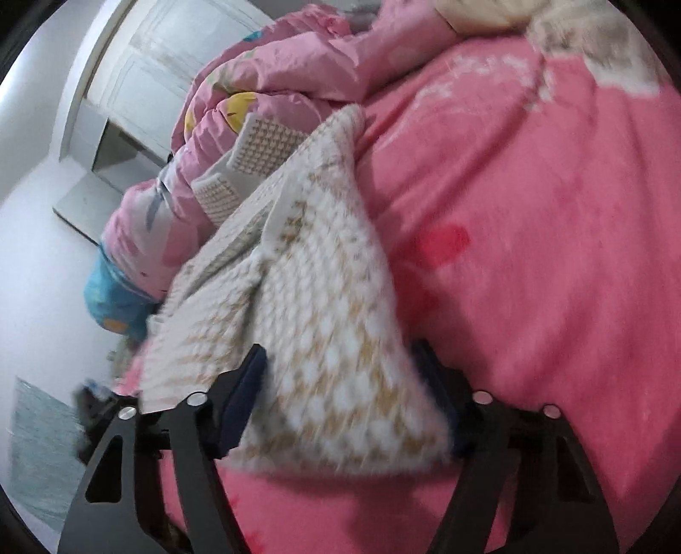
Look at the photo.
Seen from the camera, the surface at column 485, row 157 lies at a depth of five inches.
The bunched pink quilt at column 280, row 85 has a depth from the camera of thirteen inches.
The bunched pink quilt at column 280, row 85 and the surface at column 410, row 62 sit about eight inches from each other.
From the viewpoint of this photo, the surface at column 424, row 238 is five inches away.
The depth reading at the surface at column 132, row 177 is ninety-five inches.
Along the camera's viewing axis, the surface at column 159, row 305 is twenty-nine inches out.
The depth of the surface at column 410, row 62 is eleven inches.
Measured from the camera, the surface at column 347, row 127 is nine inches away.
